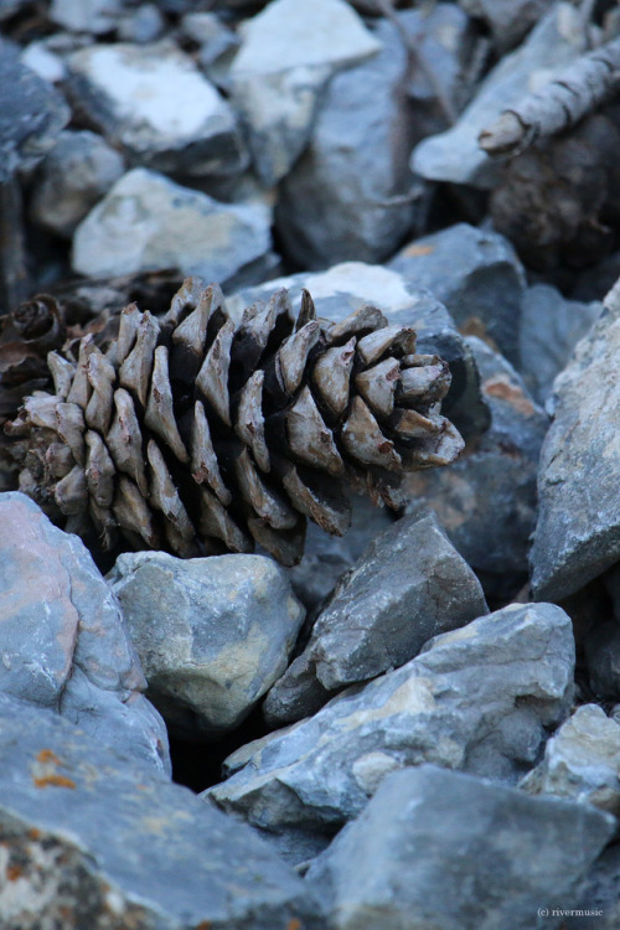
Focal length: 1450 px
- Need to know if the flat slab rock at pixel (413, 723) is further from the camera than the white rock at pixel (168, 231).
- no
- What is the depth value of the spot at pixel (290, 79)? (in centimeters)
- 43.3 centimeters
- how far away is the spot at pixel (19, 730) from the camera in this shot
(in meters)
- 0.243 meters
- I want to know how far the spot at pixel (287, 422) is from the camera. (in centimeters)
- 29.4 centimeters
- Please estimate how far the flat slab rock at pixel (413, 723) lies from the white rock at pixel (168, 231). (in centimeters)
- 19.7 centimeters
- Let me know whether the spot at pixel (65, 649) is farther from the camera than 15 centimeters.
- yes
